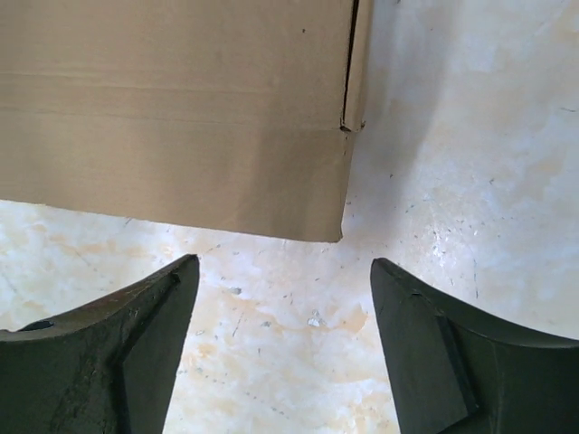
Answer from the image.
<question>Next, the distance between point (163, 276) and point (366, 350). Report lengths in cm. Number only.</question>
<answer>16.1</answer>
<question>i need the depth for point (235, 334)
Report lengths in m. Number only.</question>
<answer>0.252</answer>
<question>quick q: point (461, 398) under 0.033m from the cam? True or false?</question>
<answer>false</answer>
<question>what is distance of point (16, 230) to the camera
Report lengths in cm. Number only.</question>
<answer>27.5</answer>
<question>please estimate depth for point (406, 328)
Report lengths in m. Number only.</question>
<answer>0.107</answer>
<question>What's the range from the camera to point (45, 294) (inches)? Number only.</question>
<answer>11.2</answer>
